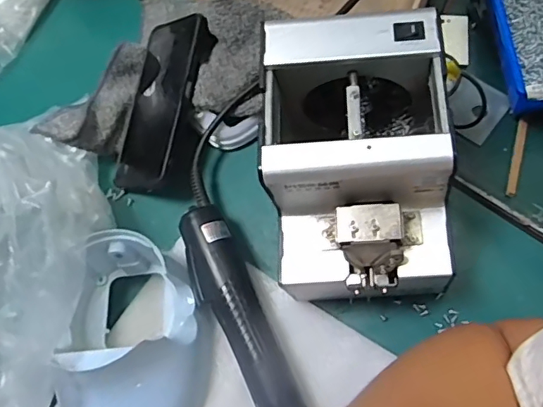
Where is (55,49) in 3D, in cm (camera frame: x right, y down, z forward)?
(-22.8, -16.7, 60.4)

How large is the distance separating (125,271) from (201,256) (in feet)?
0.242

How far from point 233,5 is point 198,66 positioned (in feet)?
0.209

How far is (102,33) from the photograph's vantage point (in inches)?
23.79

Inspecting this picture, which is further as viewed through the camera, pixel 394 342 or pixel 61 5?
pixel 61 5

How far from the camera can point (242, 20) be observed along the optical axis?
465 mm

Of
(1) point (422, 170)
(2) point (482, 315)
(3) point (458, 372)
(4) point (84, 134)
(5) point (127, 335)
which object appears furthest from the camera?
(4) point (84, 134)

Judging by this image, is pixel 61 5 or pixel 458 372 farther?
pixel 61 5

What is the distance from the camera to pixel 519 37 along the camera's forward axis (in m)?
0.452

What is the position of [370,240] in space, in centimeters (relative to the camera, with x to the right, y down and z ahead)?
(6.7, 2.5, 34.3)

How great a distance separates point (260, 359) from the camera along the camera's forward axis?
400 mm

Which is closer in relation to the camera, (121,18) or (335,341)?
(335,341)

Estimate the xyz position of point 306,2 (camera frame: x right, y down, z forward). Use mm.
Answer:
(33, -186, 479)

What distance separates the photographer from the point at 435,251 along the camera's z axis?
35.3 centimetres

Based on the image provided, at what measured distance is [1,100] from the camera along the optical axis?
1.945 feet

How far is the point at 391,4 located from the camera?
0.473 metres

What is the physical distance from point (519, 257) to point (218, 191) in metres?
0.275

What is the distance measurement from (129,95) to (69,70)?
0.112 m

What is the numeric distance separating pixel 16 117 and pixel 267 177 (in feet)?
1.237

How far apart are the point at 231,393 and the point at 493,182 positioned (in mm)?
283

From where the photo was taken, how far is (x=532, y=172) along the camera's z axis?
42.8 cm

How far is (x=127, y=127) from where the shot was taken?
1.728 feet

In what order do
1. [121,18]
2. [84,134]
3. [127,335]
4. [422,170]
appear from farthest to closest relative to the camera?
1. [121,18]
2. [84,134]
3. [127,335]
4. [422,170]
